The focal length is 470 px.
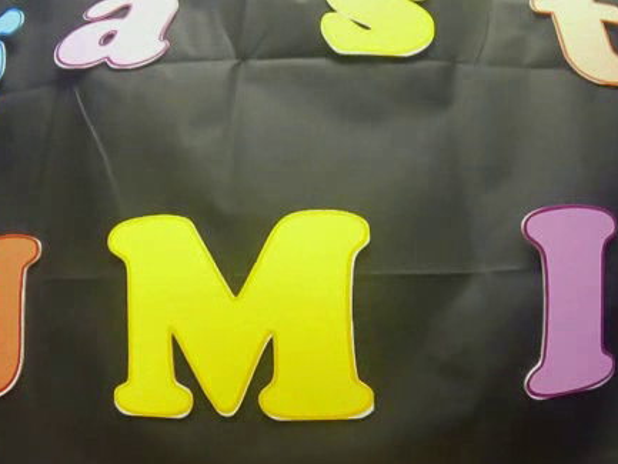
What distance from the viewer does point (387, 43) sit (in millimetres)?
721

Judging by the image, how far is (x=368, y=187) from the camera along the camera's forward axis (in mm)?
622

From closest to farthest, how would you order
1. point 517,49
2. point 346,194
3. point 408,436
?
point 408,436 < point 346,194 < point 517,49

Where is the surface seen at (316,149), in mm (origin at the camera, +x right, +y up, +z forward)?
(9, 135, 647)

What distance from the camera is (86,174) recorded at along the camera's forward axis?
2.135 ft

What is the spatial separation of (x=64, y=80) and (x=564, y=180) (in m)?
0.852

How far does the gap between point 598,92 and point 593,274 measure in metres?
0.406

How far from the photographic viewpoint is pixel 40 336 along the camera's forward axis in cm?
58.1

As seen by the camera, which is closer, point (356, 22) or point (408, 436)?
point (408, 436)

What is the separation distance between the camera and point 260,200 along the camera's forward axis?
0.622 metres

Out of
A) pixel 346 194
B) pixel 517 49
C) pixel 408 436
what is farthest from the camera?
pixel 517 49

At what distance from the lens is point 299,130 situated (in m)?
0.659

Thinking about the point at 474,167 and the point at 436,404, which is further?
the point at 474,167

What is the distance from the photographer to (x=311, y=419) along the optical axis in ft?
1.772

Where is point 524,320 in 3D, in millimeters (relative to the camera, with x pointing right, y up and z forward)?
(290, -130, 556)

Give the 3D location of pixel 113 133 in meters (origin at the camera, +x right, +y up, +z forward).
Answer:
(-0.310, 0.184, 0.668)

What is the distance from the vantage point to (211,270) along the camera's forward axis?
1.956 feet

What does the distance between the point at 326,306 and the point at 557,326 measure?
324 mm

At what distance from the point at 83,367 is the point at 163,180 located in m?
0.326

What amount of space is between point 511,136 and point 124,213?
0.598m

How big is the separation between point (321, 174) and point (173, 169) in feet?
0.711

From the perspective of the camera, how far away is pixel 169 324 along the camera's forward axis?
578mm
